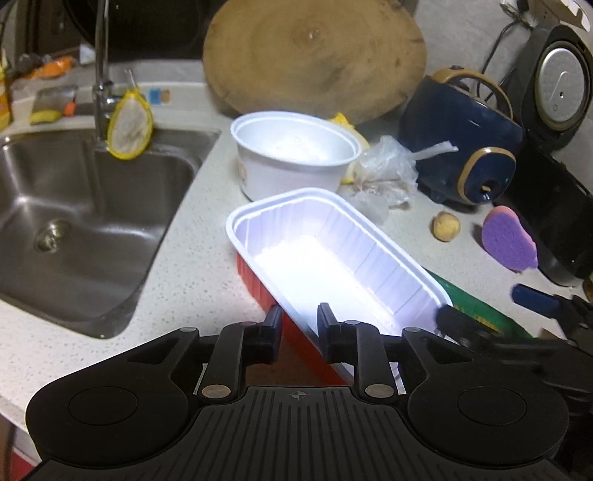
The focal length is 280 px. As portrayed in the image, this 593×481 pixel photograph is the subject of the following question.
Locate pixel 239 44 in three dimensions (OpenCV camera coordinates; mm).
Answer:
(-103, -355, 392)

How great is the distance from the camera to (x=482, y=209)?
0.458m

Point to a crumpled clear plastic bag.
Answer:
(385, 170)

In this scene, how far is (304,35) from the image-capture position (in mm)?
380

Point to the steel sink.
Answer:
(74, 221)

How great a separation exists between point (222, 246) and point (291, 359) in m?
0.127

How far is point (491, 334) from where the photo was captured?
123mm

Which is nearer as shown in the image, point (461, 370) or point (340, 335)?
point (461, 370)

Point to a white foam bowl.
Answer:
(292, 155)

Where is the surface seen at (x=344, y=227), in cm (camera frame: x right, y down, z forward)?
(4.4, -1.6, 25.5)

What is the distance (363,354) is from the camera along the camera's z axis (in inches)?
3.12

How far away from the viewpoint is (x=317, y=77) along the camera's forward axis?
0.415m

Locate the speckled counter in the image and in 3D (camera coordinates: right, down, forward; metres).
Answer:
(192, 265), at (-0.094, 0.020, 0.238)

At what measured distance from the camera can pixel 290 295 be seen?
0.238 meters

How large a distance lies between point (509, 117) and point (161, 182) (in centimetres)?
65.1

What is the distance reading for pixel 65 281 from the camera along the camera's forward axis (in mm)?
403

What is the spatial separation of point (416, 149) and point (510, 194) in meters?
0.246

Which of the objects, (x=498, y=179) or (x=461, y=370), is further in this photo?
(x=498, y=179)

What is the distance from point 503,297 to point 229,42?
59.8 centimetres

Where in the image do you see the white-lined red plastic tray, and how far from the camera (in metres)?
(325, 258), 0.276 metres

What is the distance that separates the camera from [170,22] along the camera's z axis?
364 millimetres

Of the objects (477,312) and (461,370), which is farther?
(477,312)
